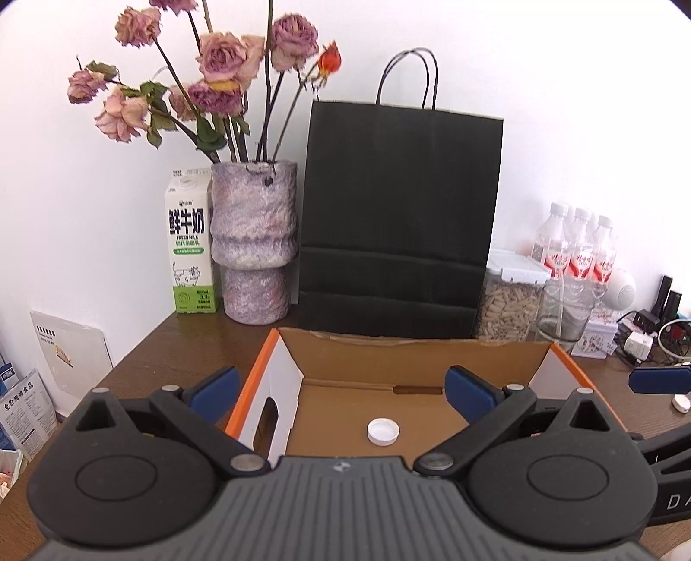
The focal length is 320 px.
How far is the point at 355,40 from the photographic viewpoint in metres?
0.404

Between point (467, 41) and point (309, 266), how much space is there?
0.454 meters

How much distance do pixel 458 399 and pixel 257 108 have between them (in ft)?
1.655

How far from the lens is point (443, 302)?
433 mm

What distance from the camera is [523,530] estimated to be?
0.116 ft

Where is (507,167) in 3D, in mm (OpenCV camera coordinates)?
(272, -201, 458)

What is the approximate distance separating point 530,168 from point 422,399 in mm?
416

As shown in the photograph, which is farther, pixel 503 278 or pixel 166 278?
pixel 166 278

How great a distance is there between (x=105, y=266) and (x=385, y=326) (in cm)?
63.3

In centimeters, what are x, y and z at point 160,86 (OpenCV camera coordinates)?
(-25.3, -27.9, 32.7)

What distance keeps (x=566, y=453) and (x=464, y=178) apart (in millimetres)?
377

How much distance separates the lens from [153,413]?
7.9cm

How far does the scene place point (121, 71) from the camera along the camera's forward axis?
42.9cm

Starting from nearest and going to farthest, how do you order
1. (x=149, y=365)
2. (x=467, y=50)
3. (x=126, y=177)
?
(x=149, y=365), (x=467, y=50), (x=126, y=177)

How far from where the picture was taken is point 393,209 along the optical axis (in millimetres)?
400

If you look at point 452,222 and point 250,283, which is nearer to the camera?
point 452,222

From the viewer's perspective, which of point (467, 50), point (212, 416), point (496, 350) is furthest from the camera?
point (467, 50)

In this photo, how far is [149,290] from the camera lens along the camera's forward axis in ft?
1.983

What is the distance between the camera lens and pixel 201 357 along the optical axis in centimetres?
38.8

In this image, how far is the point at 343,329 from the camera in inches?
18.30

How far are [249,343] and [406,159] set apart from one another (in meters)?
0.321

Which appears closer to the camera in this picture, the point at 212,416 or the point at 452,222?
the point at 212,416

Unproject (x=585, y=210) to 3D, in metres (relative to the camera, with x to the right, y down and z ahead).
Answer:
(0.426, -0.137, 0.437)
